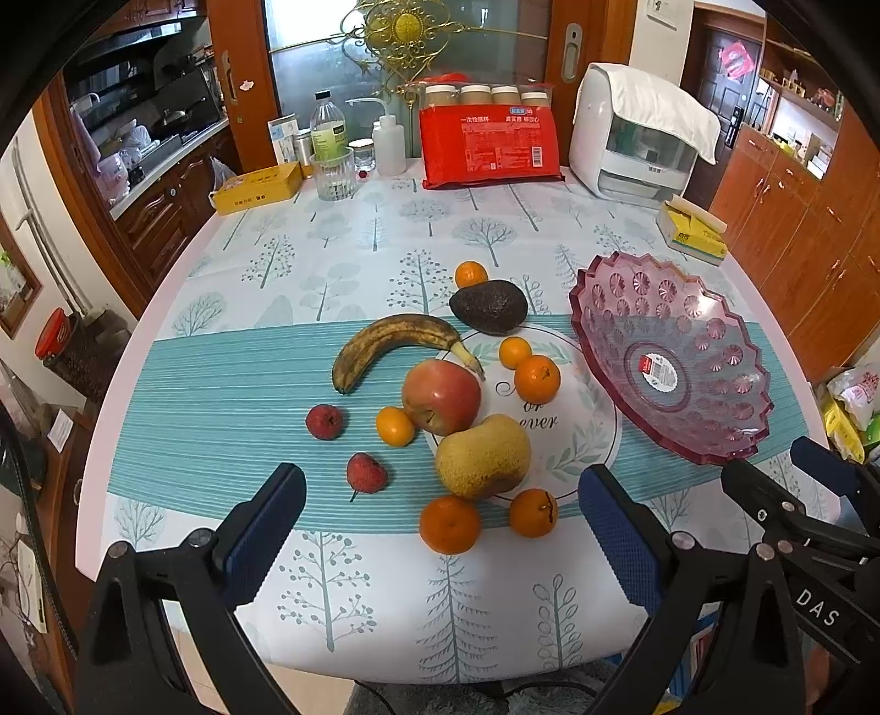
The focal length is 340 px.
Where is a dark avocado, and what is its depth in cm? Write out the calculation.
Position in the image: (489, 306)
Endpoints: (458, 319), (526, 298)
Size in pixels = √((526 − 458)² + (319 − 298)²) = 71 px
Real size ≈ 7.3 cm
Depth = focal length × real size ÷ size in pixels = 340 × 7.3 ÷ 71 = 35.0 cm
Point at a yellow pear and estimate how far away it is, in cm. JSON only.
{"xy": [483, 456], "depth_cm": 22.1}
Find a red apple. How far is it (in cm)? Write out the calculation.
Position in the image: (440, 396)
Endpoints: (403, 385), (478, 410)
Size in pixels = √((478 − 403)² + (410 − 385)²) = 79 px
Real size ≈ 6.4 cm
Depth = focal length × real size ÷ size in pixels = 340 × 6.4 ÷ 79 = 27.5 cm
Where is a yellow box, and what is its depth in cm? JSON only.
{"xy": [255, 186], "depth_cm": 52.3}
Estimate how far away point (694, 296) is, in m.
0.338
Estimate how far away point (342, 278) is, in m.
0.416
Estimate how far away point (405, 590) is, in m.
0.224
